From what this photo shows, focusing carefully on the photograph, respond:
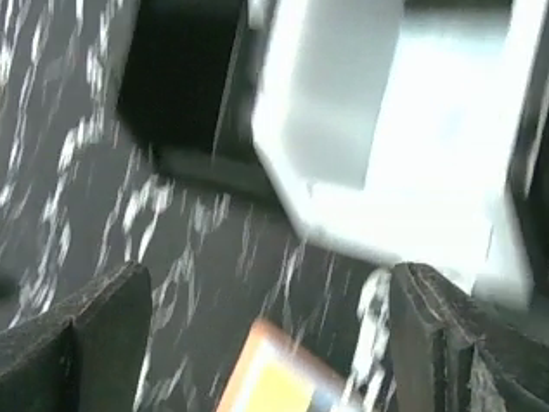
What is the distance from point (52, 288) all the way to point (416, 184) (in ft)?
1.109

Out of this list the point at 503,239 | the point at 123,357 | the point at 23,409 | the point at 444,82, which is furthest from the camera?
the point at 444,82

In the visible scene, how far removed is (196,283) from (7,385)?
1.161 ft

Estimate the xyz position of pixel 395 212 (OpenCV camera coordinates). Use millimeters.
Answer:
(51, 2, 284)

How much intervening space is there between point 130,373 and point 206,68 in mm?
318

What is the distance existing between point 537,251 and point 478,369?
17.4 cm

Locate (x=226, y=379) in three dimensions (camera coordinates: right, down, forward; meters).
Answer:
(-0.028, 0.103, 0.406)

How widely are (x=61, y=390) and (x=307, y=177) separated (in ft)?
0.759

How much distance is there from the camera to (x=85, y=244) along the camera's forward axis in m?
0.525

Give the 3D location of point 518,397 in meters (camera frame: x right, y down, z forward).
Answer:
(0.026, 0.020, 0.071)

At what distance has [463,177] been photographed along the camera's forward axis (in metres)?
0.312

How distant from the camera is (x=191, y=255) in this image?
43.9 cm

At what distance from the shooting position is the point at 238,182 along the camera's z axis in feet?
1.258

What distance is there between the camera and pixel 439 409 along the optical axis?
0.098m

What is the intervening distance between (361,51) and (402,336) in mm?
221

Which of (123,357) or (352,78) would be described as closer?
(123,357)

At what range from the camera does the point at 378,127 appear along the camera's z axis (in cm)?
34.5

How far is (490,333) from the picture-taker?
0.316 ft

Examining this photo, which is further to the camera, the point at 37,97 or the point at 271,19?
the point at 37,97

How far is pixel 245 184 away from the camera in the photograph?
0.380 meters

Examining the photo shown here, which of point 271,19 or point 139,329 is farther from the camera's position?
point 271,19

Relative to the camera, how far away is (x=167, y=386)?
0.442 meters

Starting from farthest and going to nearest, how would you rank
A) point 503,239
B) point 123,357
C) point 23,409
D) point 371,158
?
point 371,158 → point 503,239 → point 123,357 → point 23,409
